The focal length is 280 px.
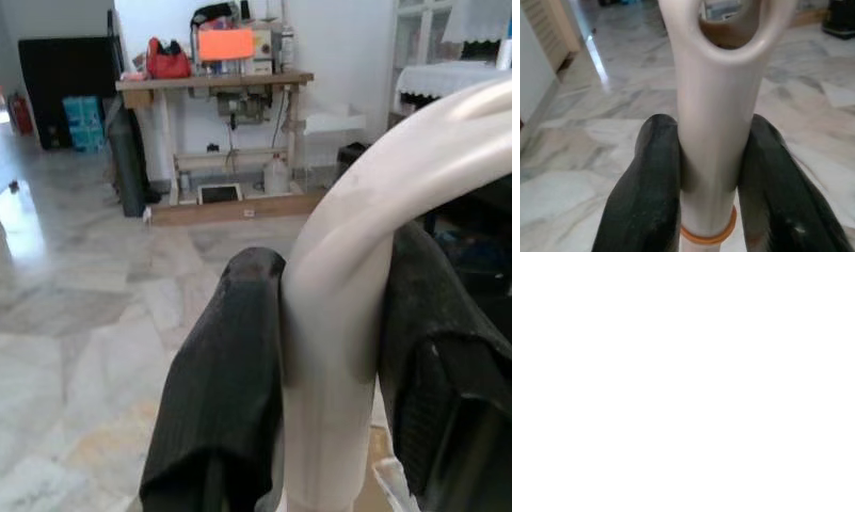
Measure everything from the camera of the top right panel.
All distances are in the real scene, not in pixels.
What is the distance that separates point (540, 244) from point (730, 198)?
1097mm

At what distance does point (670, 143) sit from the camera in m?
0.078

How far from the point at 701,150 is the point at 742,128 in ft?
0.041

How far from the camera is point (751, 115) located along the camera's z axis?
78 millimetres

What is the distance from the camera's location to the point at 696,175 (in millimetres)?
84

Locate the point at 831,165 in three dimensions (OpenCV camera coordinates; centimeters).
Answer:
(52.3, 14.3, 102.5)

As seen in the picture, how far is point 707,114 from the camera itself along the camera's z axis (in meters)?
0.069

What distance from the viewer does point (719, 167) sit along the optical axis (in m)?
0.082

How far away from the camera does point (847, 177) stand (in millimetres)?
976

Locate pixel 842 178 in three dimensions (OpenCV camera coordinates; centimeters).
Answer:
(53.4, 18.0, 97.7)

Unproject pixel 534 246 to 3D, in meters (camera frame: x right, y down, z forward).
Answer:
(-0.526, 0.412, 0.982)

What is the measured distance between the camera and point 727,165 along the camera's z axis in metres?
0.083

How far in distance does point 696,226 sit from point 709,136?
0.149 ft

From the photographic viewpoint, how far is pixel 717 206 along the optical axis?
0.098 metres

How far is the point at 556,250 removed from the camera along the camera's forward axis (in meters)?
0.954
